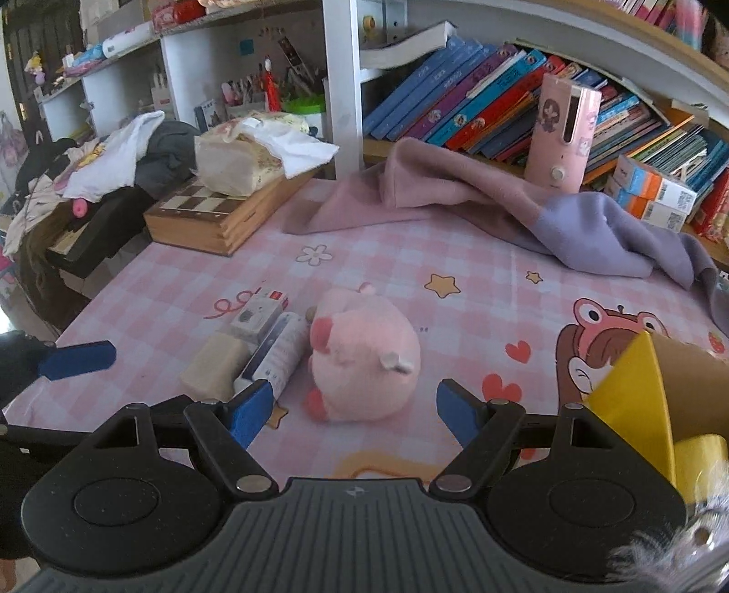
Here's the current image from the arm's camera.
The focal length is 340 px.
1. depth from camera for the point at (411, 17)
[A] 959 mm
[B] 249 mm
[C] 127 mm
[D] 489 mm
D
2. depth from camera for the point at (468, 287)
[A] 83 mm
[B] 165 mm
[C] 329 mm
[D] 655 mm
C
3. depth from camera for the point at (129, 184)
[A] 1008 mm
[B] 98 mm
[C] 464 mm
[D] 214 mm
C
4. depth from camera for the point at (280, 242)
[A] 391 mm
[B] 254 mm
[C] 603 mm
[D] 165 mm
A
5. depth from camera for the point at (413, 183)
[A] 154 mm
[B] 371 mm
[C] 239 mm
B
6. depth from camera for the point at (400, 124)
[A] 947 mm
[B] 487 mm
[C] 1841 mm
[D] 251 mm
B
